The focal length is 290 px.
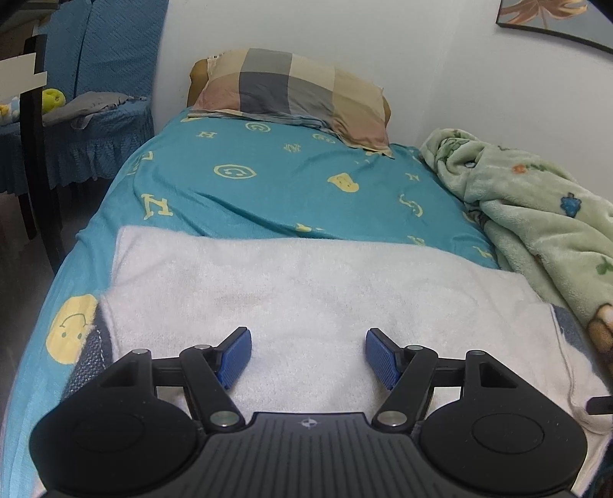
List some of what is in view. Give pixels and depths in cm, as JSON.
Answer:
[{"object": "bed", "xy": [290, 191], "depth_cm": 45.4}]

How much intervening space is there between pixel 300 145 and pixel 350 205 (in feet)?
0.978

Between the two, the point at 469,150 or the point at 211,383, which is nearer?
the point at 211,383

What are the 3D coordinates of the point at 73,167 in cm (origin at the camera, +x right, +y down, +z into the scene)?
(-79.8, -33.6, 68.0)

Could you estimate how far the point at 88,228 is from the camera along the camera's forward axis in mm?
292

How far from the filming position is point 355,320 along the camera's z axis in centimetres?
17.0

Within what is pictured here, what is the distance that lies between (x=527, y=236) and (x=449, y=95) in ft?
3.107

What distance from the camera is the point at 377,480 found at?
4.1cm

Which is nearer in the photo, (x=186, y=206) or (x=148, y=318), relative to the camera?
(x=148, y=318)

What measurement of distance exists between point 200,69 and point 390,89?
821 mm

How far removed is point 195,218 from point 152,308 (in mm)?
196

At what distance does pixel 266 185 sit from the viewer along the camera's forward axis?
45.0cm

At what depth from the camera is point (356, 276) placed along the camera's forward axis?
0.653 feet

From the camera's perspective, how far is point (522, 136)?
702mm

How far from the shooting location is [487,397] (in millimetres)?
61

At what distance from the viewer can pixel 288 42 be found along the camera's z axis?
914 mm

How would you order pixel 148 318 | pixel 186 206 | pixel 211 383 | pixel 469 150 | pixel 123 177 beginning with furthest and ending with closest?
pixel 469 150 → pixel 123 177 → pixel 186 206 → pixel 148 318 → pixel 211 383

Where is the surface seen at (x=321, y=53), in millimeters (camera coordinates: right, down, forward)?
(53, -894, 956)
